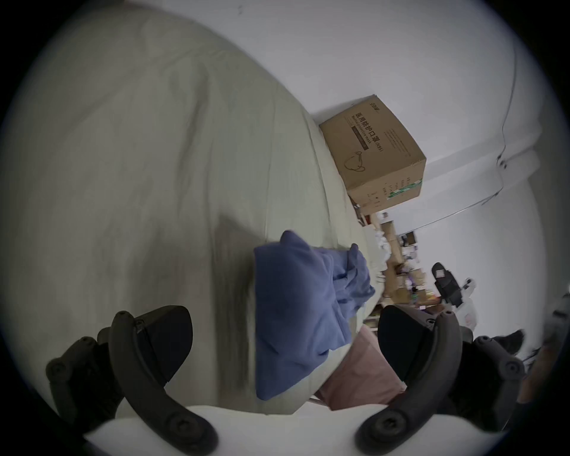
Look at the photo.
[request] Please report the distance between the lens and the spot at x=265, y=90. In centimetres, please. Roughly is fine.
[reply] About 43 cm
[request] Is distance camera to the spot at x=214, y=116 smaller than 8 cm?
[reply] No
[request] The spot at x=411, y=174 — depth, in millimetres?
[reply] About 746 mm
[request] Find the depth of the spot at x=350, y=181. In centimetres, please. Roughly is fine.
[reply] About 87 cm
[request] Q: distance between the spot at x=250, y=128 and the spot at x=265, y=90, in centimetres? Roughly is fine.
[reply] About 33 cm
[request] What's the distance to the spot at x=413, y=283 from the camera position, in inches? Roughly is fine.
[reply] About 84 in
